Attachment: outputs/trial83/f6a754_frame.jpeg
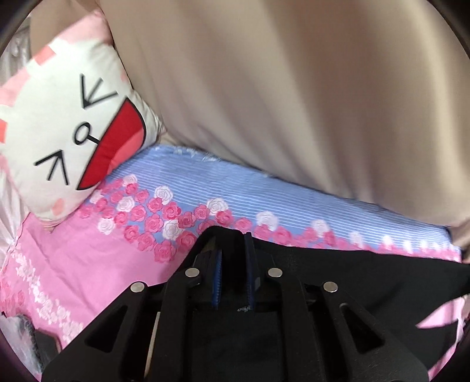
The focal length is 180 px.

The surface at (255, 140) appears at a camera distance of 11.0 in.
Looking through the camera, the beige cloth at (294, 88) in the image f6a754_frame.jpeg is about 7.3 in away.
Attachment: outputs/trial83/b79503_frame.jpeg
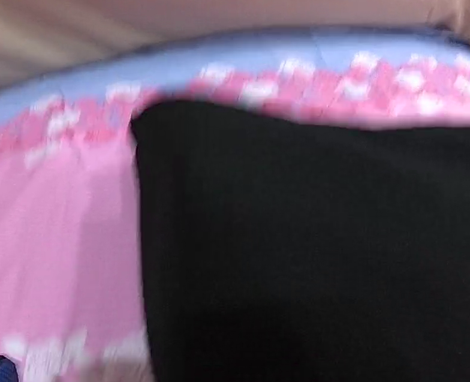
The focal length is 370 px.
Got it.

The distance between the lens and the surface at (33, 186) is 9.7 in.
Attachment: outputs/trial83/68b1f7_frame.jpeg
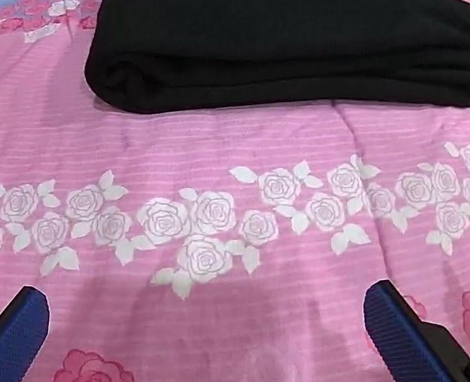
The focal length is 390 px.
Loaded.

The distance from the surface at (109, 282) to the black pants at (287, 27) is 6.9 in.
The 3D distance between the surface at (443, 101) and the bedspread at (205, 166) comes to 7.3 in.
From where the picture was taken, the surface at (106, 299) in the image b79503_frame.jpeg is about 6.7 in away.
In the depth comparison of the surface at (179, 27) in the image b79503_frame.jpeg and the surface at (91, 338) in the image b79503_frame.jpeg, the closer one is the surface at (91, 338) in the image b79503_frame.jpeg.
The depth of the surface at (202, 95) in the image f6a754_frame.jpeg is 9.3 in.
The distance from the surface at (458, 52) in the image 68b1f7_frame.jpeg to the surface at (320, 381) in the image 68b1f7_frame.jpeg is 9.5 in.
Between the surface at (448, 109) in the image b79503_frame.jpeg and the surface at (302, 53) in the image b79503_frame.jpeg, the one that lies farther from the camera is the surface at (302, 53) in the image b79503_frame.jpeg.
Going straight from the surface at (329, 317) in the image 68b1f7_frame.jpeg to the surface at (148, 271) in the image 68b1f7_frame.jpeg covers 3.3 in.
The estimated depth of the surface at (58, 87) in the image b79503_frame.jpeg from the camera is 15.4 in.
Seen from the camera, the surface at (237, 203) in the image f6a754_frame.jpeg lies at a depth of 12.5 in.
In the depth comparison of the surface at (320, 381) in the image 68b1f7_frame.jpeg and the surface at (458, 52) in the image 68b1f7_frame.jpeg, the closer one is the surface at (320, 381) in the image 68b1f7_frame.jpeg.
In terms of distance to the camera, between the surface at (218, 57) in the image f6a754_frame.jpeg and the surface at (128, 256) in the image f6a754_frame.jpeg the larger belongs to the surface at (128, 256) in the image f6a754_frame.jpeg.
